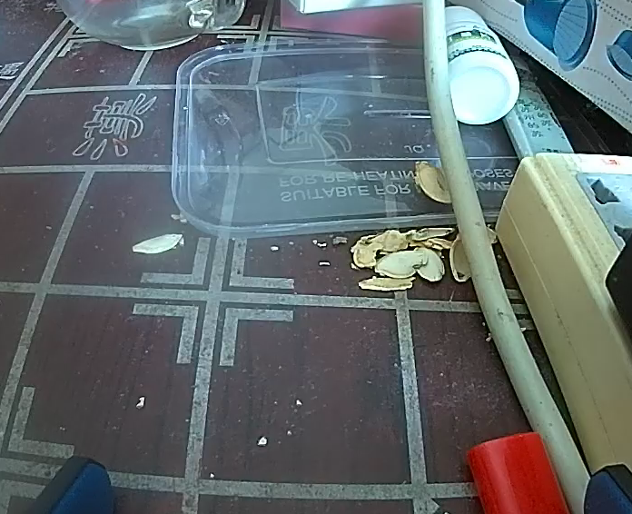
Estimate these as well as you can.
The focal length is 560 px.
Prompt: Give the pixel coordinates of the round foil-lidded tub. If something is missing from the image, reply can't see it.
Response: can't see it

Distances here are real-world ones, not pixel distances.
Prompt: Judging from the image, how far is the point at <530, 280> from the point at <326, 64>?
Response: 145 mm

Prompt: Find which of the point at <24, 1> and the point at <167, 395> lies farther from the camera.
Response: the point at <24, 1>

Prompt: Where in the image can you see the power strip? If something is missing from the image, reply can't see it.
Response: <608, 369>

